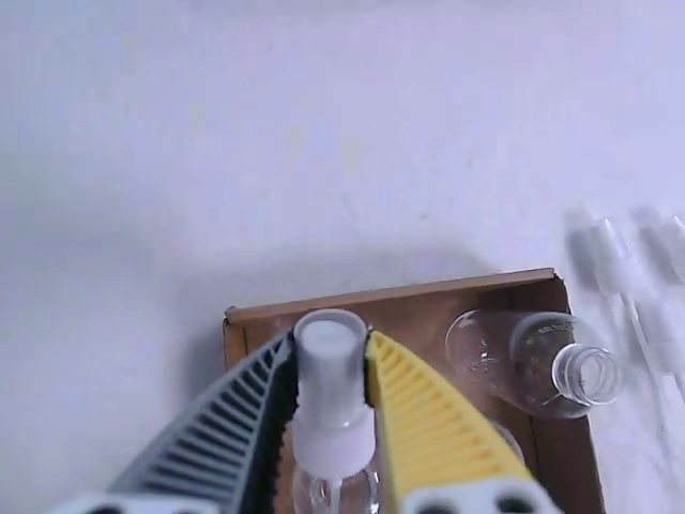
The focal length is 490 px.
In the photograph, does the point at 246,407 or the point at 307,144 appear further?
the point at 307,144

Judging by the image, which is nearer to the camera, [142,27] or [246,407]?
[246,407]

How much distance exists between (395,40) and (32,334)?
23.0cm

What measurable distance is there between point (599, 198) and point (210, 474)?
25.4cm

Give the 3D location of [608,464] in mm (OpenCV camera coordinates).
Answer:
(152, 117, 271)

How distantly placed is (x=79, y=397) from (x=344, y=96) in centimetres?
19.7

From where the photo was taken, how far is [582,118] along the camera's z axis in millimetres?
261

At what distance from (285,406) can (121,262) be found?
0.517 feet

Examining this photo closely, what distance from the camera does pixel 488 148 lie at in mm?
255

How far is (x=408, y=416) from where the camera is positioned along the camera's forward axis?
10.2 centimetres

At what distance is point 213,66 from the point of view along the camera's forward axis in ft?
0.782

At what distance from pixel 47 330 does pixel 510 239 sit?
0.780 feet

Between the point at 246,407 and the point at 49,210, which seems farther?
the point at 49,210

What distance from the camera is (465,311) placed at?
25.7cm

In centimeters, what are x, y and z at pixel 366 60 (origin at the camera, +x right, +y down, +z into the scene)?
(1.5, -9.9, 24.7)

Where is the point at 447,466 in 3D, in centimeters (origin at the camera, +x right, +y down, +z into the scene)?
(2.0, 3.8, 8.7)

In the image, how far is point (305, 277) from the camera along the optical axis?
250 mm

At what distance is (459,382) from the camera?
254 mm

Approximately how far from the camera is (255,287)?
247mm

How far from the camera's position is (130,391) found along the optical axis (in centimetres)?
23.8

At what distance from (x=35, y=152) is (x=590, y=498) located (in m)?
0.304
